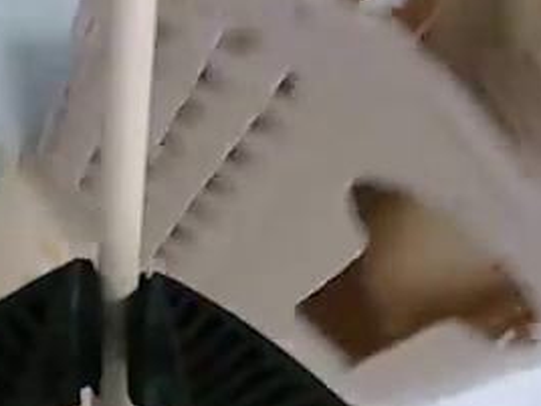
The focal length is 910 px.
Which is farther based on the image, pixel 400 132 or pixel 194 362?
pixel 400 132

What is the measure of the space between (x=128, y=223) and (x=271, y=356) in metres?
0.031

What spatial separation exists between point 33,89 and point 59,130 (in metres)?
0.035

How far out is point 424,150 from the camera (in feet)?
0.595

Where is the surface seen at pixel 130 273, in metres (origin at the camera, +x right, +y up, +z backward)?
(-0.021, -0.011, -0.134)

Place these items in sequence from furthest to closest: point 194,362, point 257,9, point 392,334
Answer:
point 392,334
point 257,9
point 194,362

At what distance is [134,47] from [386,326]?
0.481 feet

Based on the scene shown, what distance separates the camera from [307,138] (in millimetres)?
200

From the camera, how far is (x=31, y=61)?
307 mm

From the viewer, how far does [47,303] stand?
123 mm

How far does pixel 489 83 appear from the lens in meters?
0.165

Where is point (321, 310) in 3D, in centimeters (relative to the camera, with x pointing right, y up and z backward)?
(1.4, -2.9, -25.7)

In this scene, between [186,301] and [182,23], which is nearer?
[186,301]

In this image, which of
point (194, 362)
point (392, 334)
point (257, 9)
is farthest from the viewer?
point (392, 334)

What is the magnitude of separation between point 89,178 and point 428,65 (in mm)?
142

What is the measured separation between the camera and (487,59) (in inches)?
6.46

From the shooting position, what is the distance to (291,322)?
0.873ft

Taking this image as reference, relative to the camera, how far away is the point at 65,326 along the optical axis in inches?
4.66

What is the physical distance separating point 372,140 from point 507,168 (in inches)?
1.14

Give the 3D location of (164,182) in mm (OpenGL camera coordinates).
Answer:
(-29, 5, -249)

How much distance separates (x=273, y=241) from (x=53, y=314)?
123 mm

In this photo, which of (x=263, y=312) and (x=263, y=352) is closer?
(x=263, y=352)

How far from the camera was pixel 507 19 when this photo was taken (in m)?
0.156
